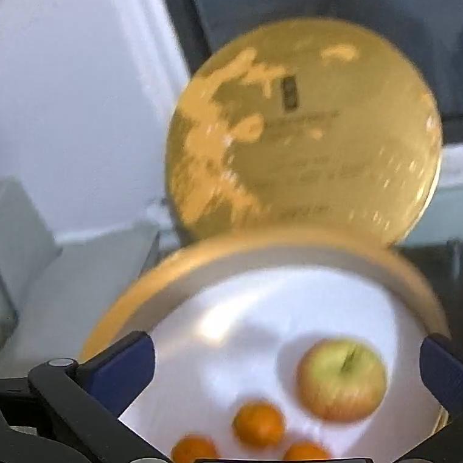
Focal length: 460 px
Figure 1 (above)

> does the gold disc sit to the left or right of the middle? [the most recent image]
Right.
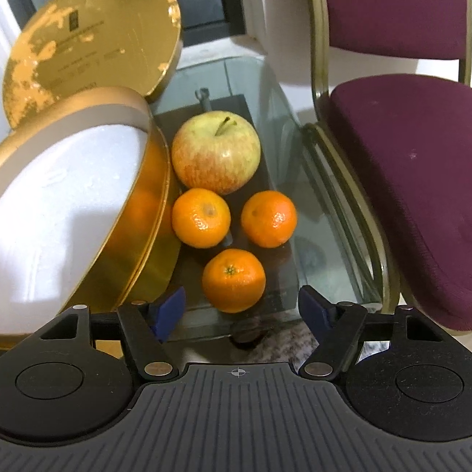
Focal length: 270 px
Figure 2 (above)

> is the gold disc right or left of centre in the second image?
Left.
